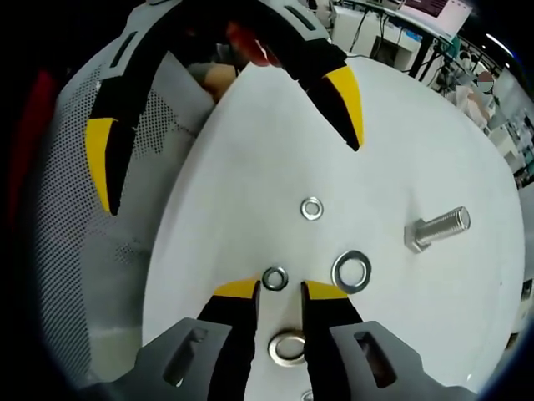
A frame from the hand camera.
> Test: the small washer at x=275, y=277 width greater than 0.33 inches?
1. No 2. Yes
2
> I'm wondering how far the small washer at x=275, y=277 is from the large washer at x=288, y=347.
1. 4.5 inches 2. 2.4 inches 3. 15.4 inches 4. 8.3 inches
2
